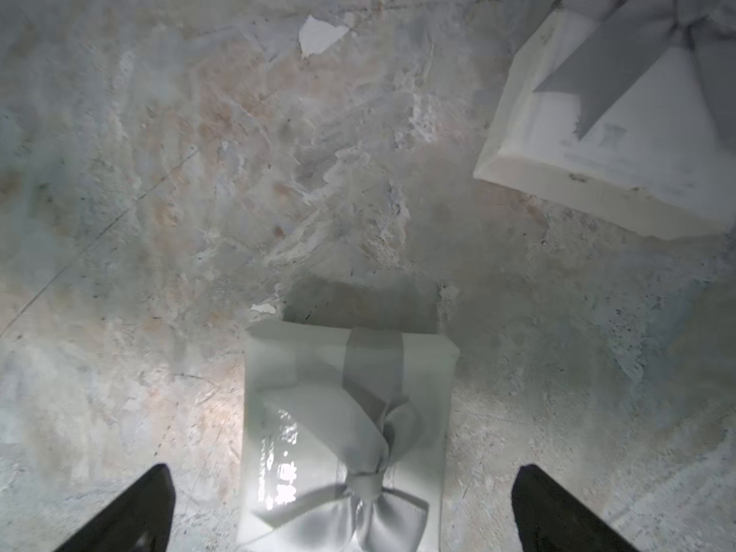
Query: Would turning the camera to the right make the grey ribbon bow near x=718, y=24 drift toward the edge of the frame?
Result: No
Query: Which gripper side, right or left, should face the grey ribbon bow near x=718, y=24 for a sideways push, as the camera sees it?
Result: Right
